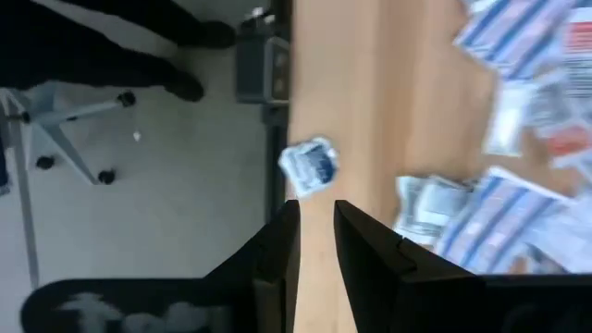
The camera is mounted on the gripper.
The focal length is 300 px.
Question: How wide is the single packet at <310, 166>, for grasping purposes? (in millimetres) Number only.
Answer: 47

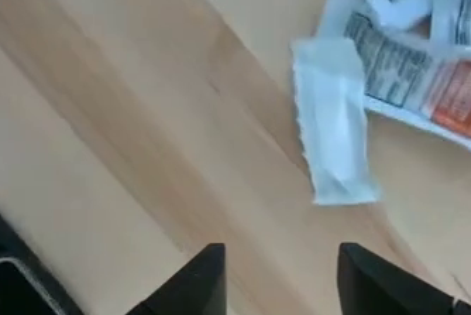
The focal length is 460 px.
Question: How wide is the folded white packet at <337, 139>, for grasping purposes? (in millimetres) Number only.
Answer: 22

